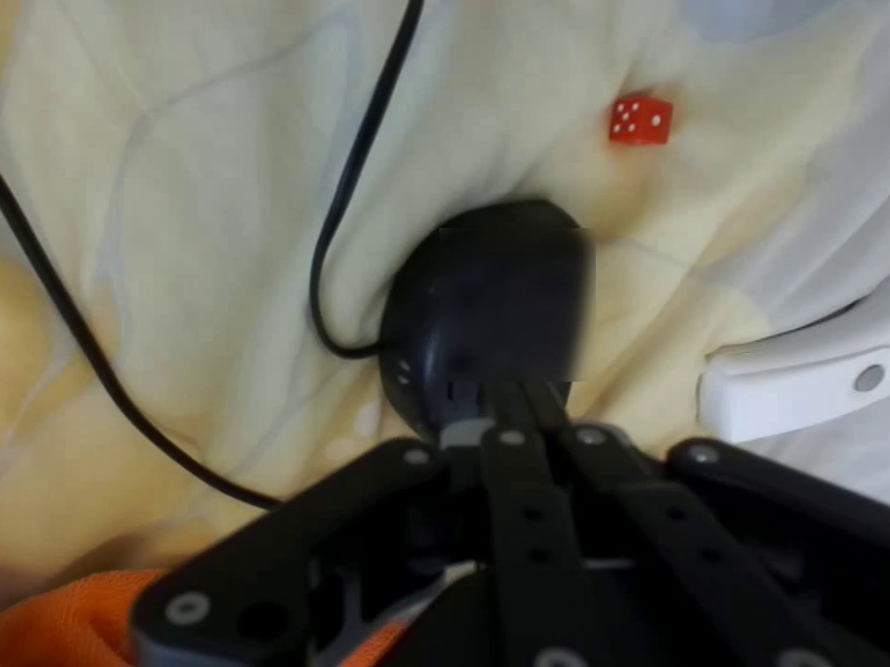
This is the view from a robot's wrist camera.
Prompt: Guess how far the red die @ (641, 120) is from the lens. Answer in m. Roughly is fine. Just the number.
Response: 0.24

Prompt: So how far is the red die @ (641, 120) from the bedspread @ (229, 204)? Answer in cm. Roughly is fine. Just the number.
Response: 15

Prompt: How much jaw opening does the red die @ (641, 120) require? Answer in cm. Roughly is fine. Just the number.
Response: 2

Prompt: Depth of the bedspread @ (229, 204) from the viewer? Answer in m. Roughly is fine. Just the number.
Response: 0.22

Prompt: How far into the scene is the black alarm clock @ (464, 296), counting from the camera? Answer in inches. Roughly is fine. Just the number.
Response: 9

